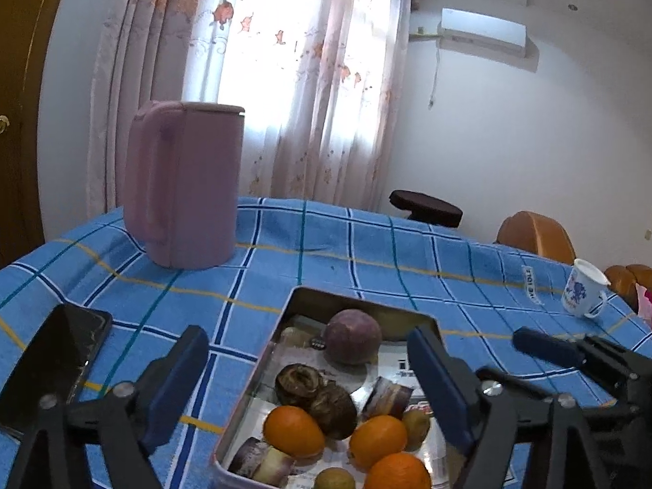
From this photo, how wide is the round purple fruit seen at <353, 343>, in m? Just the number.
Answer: 0.051
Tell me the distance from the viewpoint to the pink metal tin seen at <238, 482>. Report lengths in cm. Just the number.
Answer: 10.6
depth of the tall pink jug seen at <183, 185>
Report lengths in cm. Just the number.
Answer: 32.2
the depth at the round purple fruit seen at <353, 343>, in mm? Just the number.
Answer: 232
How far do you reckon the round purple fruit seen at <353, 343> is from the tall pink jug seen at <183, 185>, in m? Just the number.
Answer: 0.258
